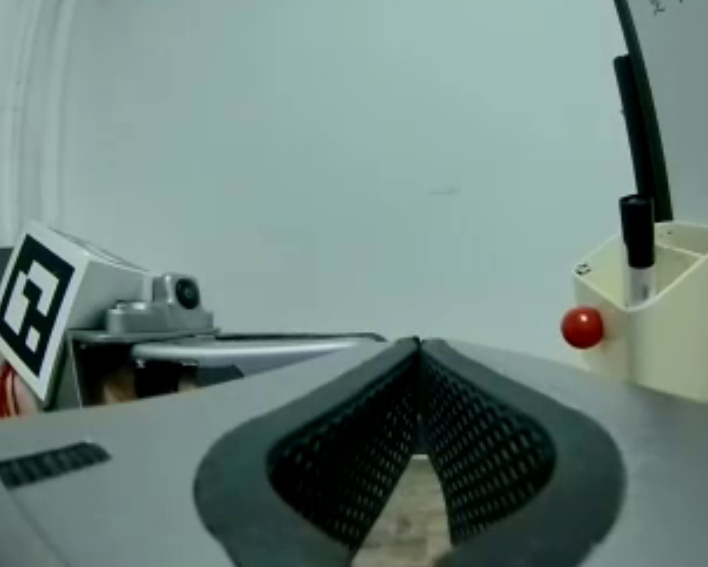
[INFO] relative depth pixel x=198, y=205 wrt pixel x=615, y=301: 137.3 centimeters
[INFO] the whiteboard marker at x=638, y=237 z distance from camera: 15.7 centimeters
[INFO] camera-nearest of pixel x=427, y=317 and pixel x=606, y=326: pixel x=606, y=326
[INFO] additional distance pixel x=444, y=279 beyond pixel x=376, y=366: 131.4 centimeters
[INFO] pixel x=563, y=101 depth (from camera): 114.8 centimeters
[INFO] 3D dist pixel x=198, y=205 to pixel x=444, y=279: 112.9 centimeters
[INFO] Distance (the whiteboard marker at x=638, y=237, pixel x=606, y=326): 8.5 centimeters
